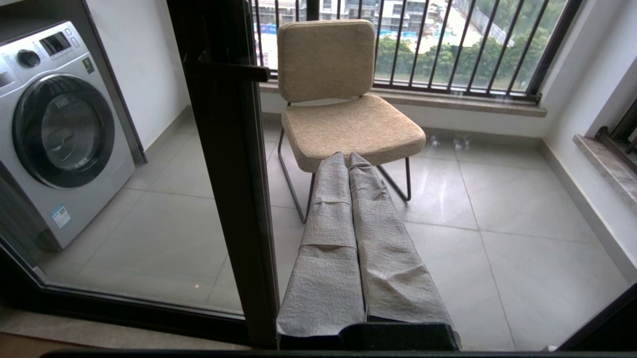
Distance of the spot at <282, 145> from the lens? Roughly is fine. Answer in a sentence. Relative to the camera, the spot at <282, 145> sits at a depth of 7 feet.
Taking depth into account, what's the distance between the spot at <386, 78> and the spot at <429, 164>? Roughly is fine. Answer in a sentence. Going straight from the spot at <386, 78> to the spot at <429, 164> covers 2 feet.
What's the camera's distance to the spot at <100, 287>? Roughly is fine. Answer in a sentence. The range from the camera to the spot at <100, 287> is 4 feet.
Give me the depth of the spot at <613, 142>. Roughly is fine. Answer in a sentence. In this image, the depth of the spot at <613, 142> is roughly 5 feet.
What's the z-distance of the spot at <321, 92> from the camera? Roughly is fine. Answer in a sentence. The estimated depth of the spot at <321, 92> from the camera is 6 feet.
